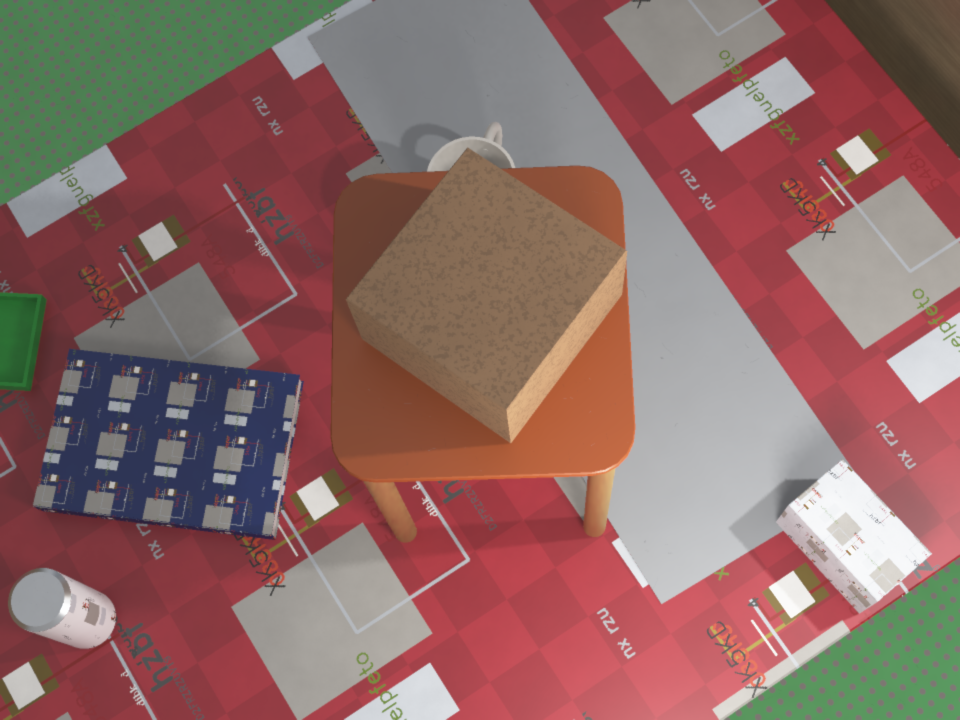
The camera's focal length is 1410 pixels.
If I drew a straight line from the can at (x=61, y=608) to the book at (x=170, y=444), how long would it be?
0.21 m

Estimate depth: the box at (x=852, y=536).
1.21 m

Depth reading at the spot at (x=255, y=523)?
1.30 m

